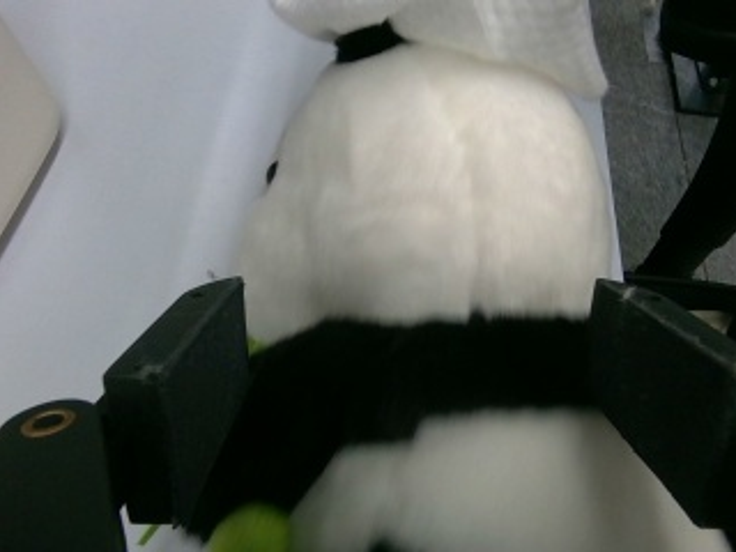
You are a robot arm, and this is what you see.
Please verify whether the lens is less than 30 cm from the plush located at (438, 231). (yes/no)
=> Yes
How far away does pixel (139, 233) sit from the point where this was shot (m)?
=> ~0.26 m
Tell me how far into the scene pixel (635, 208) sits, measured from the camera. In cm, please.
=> ~107 cm
